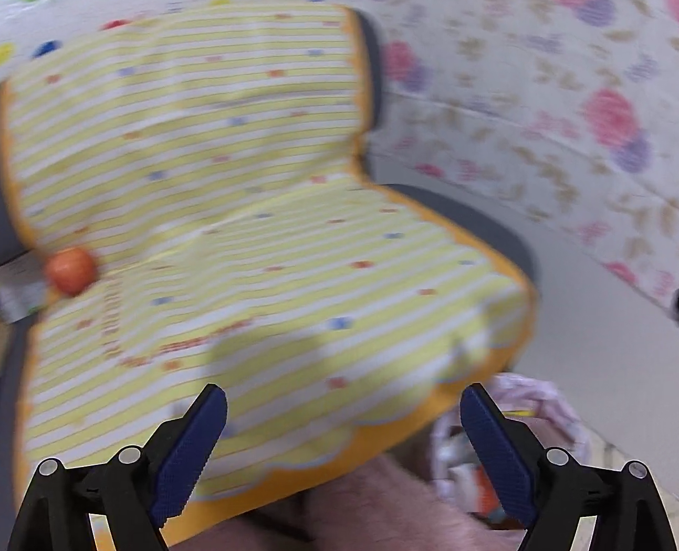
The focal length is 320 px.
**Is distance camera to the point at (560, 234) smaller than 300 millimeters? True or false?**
false

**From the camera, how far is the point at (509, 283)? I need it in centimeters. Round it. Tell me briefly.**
From where the picture was taken, the point at (509, 283) is about 34 centimeters away.

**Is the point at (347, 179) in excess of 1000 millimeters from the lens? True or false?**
false

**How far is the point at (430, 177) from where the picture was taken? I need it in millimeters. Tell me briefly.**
Along the camera's viewing axis, the point at (430, 177) is 746 millimeters out.

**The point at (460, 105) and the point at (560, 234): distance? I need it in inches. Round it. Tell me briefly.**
Taking depth into account, the point at (460, 105) and the point at (560, 234) are 13 inches apart.

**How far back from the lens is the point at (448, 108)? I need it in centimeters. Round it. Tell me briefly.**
The distance from the camera to the point at (448, 108) is 62 centimeters.

